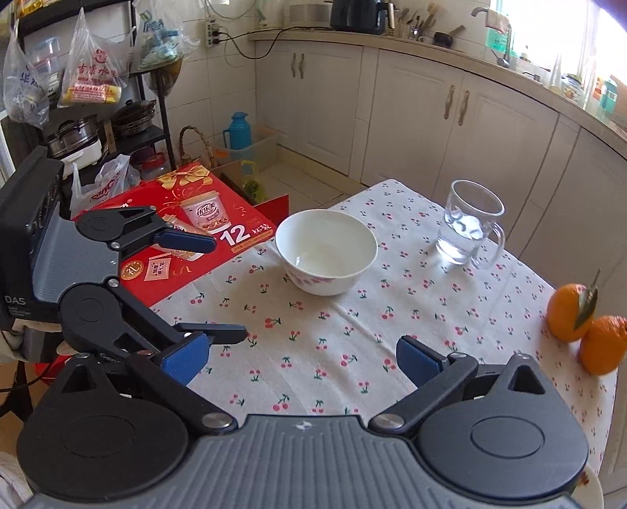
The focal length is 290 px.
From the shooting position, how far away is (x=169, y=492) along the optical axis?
32mm

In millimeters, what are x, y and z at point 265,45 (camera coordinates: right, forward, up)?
(-215, 1281, 1263)

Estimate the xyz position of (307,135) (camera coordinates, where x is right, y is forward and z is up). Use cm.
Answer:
(2.1, 148.6, 73.2)

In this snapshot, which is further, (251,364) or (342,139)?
(342,139)

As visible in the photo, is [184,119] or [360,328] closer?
[360,328]

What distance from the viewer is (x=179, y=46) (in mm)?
757

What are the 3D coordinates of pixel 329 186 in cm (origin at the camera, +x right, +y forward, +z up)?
(14.2, 156.2, 45.5)

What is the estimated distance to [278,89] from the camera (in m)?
1.436

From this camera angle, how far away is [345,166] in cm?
141.8

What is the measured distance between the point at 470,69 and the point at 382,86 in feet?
1.329

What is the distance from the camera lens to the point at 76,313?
0.436 ft

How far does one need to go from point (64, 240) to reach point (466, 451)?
238mm

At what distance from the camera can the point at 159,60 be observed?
0.763m

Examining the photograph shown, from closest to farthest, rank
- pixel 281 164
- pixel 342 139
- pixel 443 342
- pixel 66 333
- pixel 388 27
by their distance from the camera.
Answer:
pixel 66 333 < pixel 443 342 < pixel 388 27 < pixel 342 139 < pixel 281 164

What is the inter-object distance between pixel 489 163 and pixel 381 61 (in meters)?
0.590

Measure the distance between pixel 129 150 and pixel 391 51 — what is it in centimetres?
114.9

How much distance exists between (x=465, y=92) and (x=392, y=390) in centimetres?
103.4

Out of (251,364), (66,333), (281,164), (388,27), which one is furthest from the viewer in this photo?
(281,164)

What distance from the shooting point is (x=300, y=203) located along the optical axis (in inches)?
57.01

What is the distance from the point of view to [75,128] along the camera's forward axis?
2.456ft

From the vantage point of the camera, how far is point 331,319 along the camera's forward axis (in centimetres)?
30.2

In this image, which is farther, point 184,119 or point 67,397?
point 184,119

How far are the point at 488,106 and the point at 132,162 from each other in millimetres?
1566
